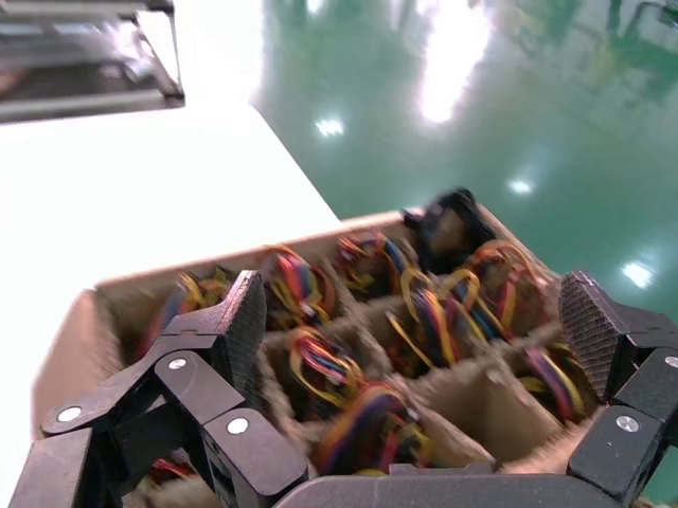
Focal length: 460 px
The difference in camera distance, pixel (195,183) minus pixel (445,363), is 20.4 inches.
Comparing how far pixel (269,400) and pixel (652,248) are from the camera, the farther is pixel (652,248).
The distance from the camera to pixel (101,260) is 29.1 inches.
